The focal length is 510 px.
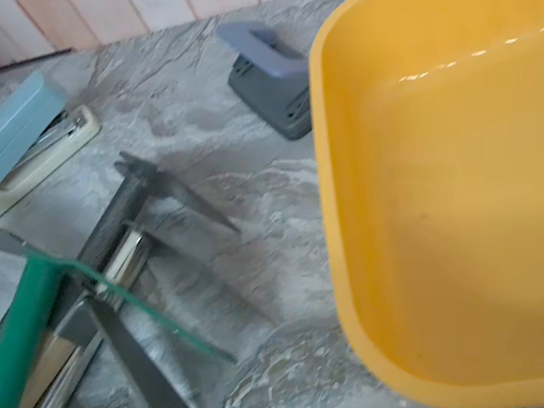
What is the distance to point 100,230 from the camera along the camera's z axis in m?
0.373

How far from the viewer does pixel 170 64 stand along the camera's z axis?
51.6 centimetres

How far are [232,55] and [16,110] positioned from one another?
19.5 cm

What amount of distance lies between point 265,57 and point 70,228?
0.218 m

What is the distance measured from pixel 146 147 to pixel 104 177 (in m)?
0.046

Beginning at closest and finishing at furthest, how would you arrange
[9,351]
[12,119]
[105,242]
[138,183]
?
[9,351] < [105,242] < [138,183] < [12,119]

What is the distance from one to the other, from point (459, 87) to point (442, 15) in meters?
0.045

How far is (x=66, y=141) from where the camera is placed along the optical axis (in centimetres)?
48.4

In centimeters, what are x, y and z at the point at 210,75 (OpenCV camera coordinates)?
(-5.7, -10.9, 47.7)

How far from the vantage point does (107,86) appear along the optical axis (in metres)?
0.541

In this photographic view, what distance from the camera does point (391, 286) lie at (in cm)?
28.7

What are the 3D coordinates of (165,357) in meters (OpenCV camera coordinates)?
(-0.070, 0.095, 0.336)

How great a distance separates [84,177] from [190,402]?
9.60 inches

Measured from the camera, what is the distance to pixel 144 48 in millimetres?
550

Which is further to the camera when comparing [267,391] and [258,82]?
[258,82]

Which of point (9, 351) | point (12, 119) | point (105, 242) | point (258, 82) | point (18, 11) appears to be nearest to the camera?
point (9, 351)

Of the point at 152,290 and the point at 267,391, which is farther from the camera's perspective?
the point at 152,290

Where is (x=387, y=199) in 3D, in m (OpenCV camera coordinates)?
(0.073, -0.002, 0.324)

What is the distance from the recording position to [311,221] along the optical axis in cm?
34.4

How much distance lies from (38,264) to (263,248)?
13.9cm

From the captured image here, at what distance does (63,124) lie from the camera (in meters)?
0.496

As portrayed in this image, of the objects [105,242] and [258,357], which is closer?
[258,357]

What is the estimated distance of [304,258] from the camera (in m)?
0.331
